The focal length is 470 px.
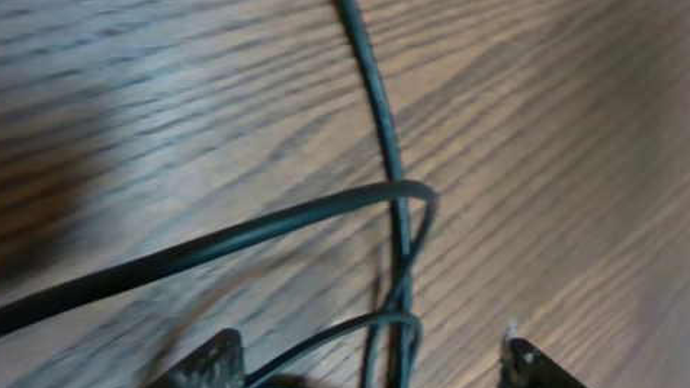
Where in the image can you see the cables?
(392, 198)

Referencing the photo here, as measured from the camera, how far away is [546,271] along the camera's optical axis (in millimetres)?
210

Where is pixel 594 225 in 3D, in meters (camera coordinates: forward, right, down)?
(0.226, 0.125, 0.016)

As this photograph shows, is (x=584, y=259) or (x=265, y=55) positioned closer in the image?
(x=265, y=55)

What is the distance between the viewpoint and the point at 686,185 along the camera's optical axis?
0.27 m

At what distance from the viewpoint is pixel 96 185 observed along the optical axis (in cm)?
11.5

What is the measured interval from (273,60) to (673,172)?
0.823ft

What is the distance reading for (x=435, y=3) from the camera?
0.16m

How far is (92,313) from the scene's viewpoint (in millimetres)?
118

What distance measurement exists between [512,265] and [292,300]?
101 millimetres

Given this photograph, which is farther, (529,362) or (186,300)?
(186,300)

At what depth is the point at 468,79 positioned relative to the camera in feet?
0.56

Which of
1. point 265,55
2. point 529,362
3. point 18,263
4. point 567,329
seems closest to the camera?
point 529,362

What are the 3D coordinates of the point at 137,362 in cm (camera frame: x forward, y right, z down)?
(12.4, -5.3, 4.3)

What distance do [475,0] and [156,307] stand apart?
146mm

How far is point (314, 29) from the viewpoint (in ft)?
0.45

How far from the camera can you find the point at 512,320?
0.660 feet

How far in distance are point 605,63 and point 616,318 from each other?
137mm
